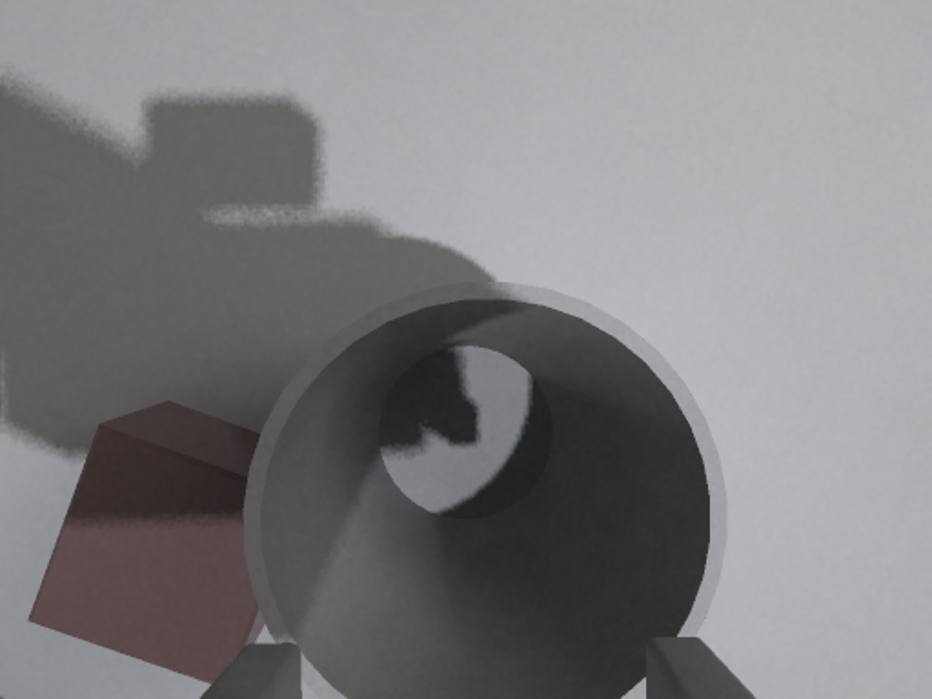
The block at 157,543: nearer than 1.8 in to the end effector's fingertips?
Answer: No
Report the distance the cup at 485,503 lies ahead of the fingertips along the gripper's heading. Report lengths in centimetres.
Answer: The cup at 485,503 is 12.9 cm ahead.
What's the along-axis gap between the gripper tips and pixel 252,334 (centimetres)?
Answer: 13.0 cm along the approach axis.
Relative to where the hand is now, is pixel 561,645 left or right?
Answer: For pixel 561,645, it's right.
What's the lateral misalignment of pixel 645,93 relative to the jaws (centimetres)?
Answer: Estimate: 5.4 cm to the right.
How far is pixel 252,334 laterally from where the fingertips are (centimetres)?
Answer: It comes to 6.8 cm to the left.
